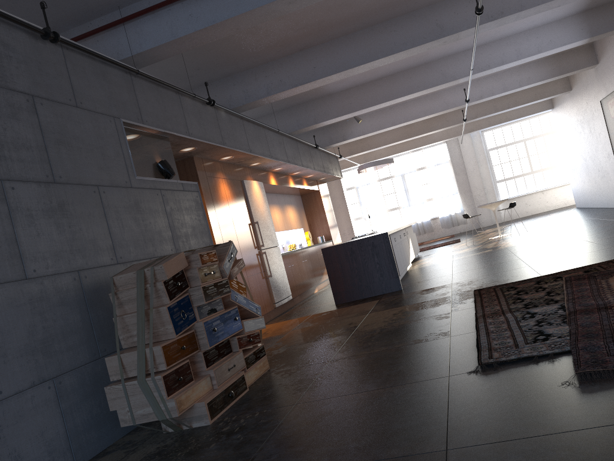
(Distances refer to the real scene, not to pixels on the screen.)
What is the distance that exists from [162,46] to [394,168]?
674 inches

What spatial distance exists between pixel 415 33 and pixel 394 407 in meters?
6.10

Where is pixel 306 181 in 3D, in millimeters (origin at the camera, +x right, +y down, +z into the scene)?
(-578, -1521, 13354)

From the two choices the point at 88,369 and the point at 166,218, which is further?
the point at 166,218

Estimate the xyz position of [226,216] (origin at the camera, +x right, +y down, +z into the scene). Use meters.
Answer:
(-1.59, -0.39, 8.17)

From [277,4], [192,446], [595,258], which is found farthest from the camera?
[595,258]

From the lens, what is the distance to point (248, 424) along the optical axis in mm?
3600

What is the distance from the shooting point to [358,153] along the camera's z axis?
16744 mm

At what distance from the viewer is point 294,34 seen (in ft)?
24.3

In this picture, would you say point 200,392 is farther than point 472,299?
No

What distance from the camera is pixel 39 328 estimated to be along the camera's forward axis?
3601 mm

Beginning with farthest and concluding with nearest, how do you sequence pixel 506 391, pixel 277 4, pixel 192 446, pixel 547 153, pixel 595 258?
pixel 547 153 → pixel 595 258 → pixel 277 4 → pixel 192 446 → pixel 506 391

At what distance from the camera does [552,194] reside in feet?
68.5

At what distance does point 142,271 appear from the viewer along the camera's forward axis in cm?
396

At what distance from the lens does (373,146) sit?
16616 mm

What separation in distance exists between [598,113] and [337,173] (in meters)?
6.83

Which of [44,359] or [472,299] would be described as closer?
[44,359]

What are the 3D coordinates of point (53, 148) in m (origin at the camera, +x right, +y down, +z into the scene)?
(-2.17, -0.73, 4.17)

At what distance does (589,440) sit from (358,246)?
257 inches

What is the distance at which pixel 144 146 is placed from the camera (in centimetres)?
566

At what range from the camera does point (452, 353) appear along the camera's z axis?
4045 mm

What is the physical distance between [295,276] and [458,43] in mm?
5376

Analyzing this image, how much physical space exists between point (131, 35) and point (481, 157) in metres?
17.7
